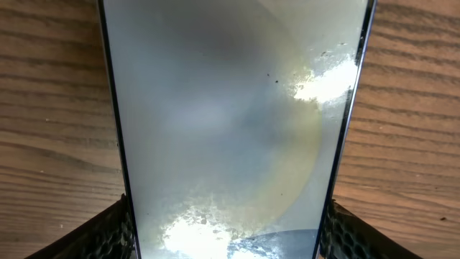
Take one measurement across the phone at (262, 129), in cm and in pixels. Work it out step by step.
Physical span ~ 7.3 cm
Edges: (117, 129), (346, 129)
Span in pixels = 346 - 117 = 229 px
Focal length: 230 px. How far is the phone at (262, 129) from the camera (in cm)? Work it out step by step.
Depth = focal length * physical span / span in pixels = 230 * 7.3 / 229 = 7.3 cm
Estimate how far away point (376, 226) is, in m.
0.177
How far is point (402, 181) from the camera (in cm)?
14.8
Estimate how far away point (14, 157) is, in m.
0.105
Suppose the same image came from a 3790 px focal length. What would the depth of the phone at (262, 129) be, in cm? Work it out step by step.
Depth = focal length * physical span / span in pixels = 3790 * 7.3 / 229 = 120.8 cm
